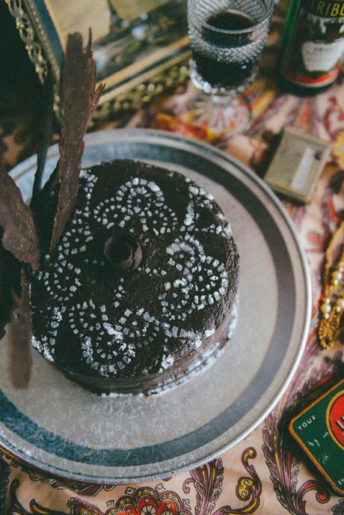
> Before the grasp: does the chocolate cake near (x=136, y=281) fit within a 110 mm grip aperture? Format: JSON
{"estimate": false}
> How far from the chocolate cake near (x=136, y=281) is the chocolate shard decoration near (x=74, y=125) in millimeters? Format: JSON
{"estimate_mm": 133}
> need width of the red wine in glass near (x=223, y=42)
Answer in millimeters. Format: JSON
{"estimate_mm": 66}
